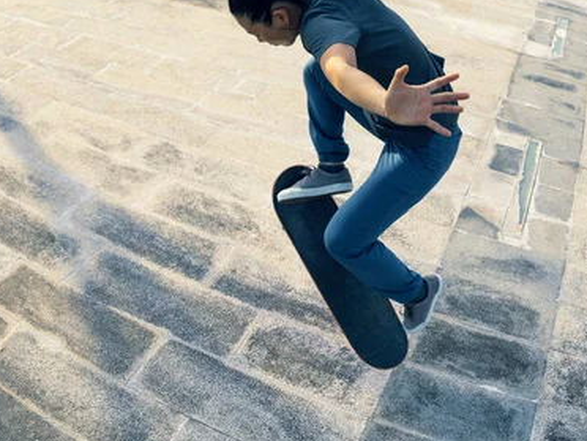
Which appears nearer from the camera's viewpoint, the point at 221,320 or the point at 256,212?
the point at 221,320

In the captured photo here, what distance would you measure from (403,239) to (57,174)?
2.62 m

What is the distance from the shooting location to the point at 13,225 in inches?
183

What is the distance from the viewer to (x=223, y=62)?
673 centimetres

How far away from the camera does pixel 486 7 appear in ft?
27.9

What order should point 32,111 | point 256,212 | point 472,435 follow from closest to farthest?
point 472,435, point 256,212, point 32,111

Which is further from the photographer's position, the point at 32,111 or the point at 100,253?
the point at 32,111

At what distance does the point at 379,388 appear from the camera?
3.54m

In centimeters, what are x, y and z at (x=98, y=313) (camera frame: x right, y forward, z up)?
(-113, 398, -54)

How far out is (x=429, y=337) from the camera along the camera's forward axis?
12.6ft

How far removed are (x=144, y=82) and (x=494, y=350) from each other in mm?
4116

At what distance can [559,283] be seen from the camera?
4291 millimetres

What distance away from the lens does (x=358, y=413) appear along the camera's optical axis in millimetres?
3417

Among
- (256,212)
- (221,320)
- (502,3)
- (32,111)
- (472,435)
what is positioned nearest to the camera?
(472,435)

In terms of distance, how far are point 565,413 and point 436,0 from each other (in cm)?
638

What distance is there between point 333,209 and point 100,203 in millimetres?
1859

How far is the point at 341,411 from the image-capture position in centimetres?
343

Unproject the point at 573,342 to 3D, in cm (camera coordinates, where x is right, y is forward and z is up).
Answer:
(162, 388, -70)

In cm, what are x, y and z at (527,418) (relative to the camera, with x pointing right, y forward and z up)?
(118, 341, -99)

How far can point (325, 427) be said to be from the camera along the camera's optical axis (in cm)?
336

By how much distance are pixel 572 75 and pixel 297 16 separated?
512 cm

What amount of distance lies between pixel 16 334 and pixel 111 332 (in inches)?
20.8
